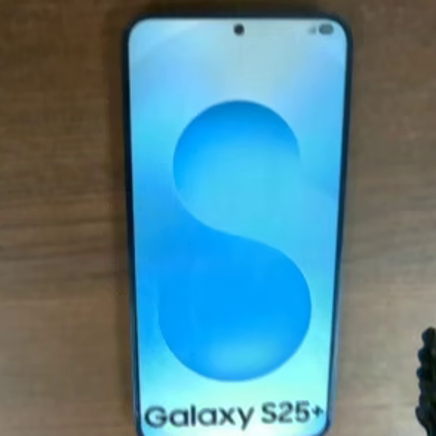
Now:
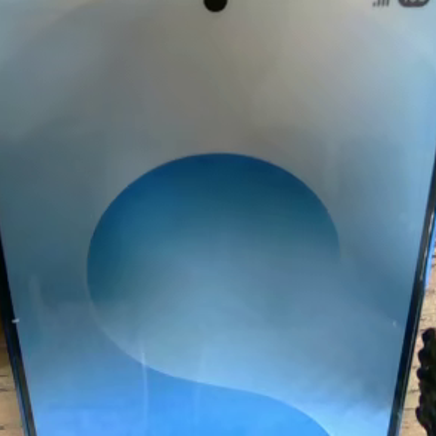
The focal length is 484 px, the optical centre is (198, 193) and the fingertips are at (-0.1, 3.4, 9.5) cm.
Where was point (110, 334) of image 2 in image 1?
[181, 199]
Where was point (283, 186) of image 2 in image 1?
[269, 117]
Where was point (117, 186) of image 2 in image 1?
[191, 116]
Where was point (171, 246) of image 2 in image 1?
[214, 148]
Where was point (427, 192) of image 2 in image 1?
[341, 122]
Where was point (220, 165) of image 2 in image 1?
[240, 107]
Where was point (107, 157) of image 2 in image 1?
[187, 102]
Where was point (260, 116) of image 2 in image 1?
[258, 83]
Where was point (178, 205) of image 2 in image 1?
[220, 127]
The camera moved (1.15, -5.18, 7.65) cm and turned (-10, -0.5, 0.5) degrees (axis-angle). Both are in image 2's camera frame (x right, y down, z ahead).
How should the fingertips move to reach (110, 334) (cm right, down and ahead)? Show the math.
Same point in image 1: (181, 199)
Lens distortion: small
With the camera's turn undone = (181, 199) rotated by (10, 0.5, -0.5) degrees = (185, 114)
Parallax in y = 114 - 334 = -220 px
Pixels from centre = 114 - 193 = -79 px
Depth = (focal length * move down - pixels from centre * move ahead) / parallax = (484 * (-5.18) - (-79) * 7.65) / (-220) = (-2507.12 - (-604.35)) / (-220) = -1902.77 / (-220) = 8.6 cm
Right of the camera = (x - centre x) * depth / focal length = (110 - 198) * 8.6 / 484 = -1.6 cm
Down from the camera = (y - centre y) * depth / focal length = (334 - 193) * 8.6 / 484 = 2.5 cm
From the fingertips = (right, down, depth) - fingertips = (-1.6, 2.5, 8.6) - (-0.1, 3.4, 9.5) = (-1.5, -0.9, -0.9) cm
Would closing now pinch that exact spot? maybe
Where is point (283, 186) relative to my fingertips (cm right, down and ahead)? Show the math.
Same point in image 1: (269, 117)
Lens distortion: small
With the camera's turn undone = (269, 117) rotated by (10, 0.5, -0.5) degrees = (276, 26)
Parallax in y = 26 - 186 = -160 px
Pixels from centre = 26 - 193 = -167 px
Depth = (focal length * move down - pixels from centre * move ahead) / parallax = (484 * (-5.18) - (-167) * 7.65) / (-160) = (-2507.12 - (-1277.55)) / (-160) = -1229.57 / (-160) = 7.7 cm
Right of the camera = (x - centre x) * depth / focal length = (283 - 198) * 7.7 / 484 = 1.4 cm
Down from the camera = (y - centre y) * depth / focal length = (186 - 193) * 7.7 / 484 = -0.1 cm
From the fingertips = (right, down, depth) - fingertips = (1.4, -0.1, 7.7) - (-0.1, 3.4, 9.5) = (1.5, -3.5, -1.8) cm
Would closing now pinch that exact spot? no
